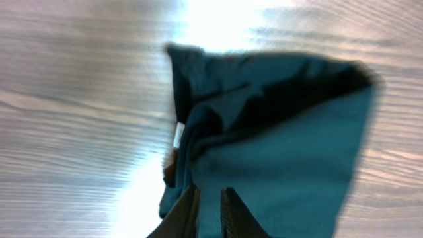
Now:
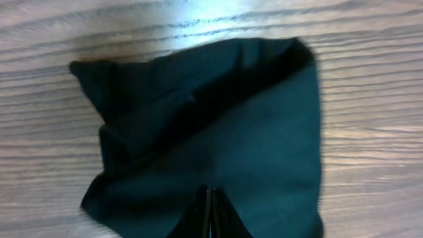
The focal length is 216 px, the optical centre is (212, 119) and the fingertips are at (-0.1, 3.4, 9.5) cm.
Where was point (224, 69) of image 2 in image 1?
[289, 75]
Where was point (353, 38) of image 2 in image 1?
[383, 70]
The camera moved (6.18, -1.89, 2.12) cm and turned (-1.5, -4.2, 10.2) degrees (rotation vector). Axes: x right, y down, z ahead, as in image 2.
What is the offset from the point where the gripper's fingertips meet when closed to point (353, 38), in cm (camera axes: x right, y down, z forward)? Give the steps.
Match in image 1: (383, 70)
Lens distortion: small
With the camera's turn undone = (383, 70) rotated by (1.5, 4.2, -10.2) degrees = (399, 28)
Disparity in x = 399 - 353 = 46 px
Pixels from centre = 399 - 212 = 187 px
Depth = (focal length × move right - pixels from centre × move ahead) / disparity = (216 × 6.18 - 187 × 2.12) / 46 = (1334.88 - 396.44) / 46 = 938.44 / 46 = 20.4 cm
Right of the camera ≈ 13.6 cm
Down from the camera ≈ -7.8 cm
Offset = (right, down, depth) - fingertips = (13.6, -7.8, 20.4) - (-0.1, 3.4, 9.5) = (13.7, -11.2, 10.9) cm
Is that point where the fingertips would close? no
